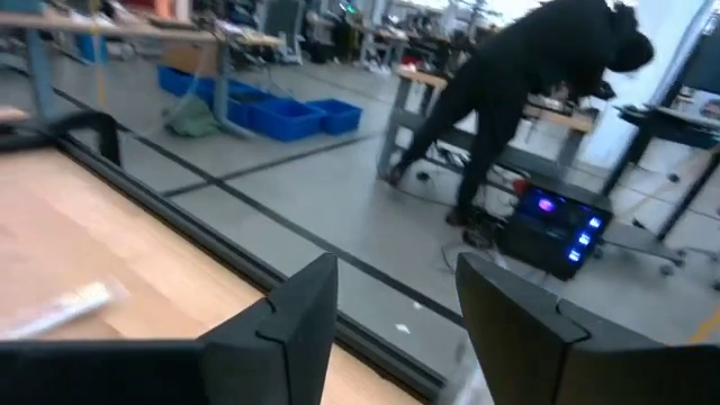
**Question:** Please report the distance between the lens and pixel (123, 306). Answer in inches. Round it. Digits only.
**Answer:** 12

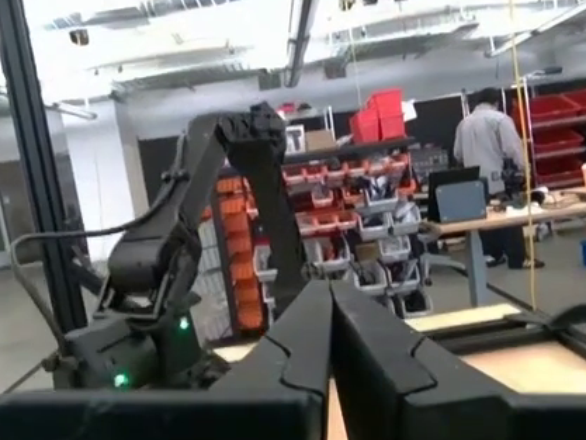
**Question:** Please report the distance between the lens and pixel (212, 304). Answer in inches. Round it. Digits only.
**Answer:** 117

